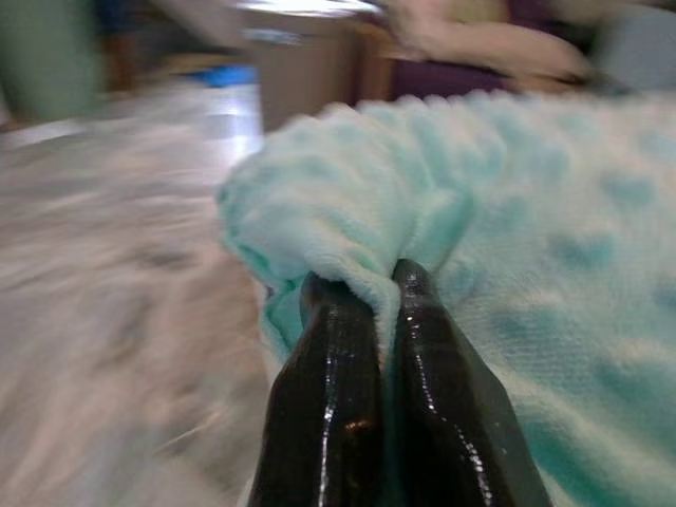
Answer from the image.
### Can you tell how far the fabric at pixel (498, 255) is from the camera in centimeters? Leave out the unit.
10.7

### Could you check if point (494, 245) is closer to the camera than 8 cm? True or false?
false

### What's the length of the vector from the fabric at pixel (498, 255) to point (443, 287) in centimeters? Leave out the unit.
1.6

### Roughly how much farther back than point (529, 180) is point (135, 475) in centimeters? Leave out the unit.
64.6

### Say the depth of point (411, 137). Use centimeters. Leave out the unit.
13.4

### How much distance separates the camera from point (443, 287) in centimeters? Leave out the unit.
10.8

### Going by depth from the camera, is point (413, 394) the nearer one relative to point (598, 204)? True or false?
true

